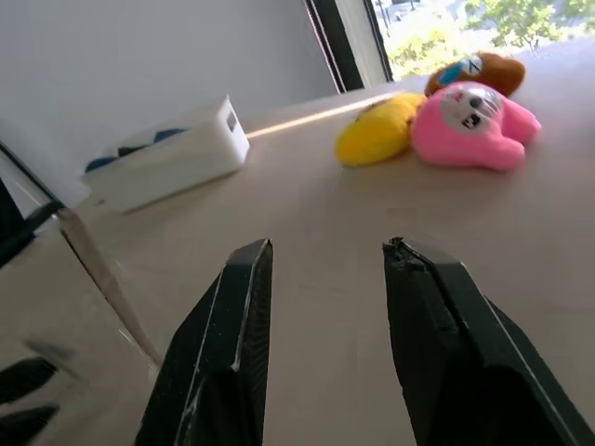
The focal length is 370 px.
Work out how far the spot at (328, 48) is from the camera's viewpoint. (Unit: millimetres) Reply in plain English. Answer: In this image, the depth of the spot at (328, 48) is roughly 787 mm.
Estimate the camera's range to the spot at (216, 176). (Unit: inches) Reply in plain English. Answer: The depth of the spot at (216, 176) is 21.6 in.
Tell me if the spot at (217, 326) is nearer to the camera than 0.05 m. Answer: No
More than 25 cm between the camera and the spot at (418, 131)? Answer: Yes
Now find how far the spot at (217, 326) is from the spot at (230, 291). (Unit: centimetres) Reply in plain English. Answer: Going straight from the spot at (230, 291) to the spot at (217, 326) covers 0.8 cm.
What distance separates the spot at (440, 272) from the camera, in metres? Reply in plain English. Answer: The spot at (440, 272) is at a depth of 0.071 m.
